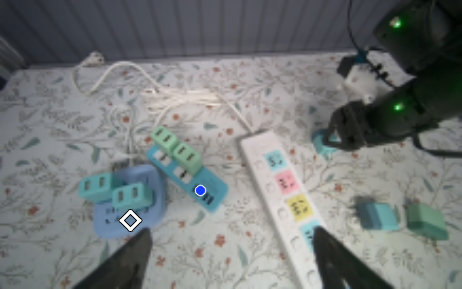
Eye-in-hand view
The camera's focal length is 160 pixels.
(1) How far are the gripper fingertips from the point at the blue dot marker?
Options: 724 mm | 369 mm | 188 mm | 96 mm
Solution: 188 mm
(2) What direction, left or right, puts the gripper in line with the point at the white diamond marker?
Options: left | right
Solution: left
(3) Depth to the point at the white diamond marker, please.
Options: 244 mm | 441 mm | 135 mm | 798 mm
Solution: 244 mm
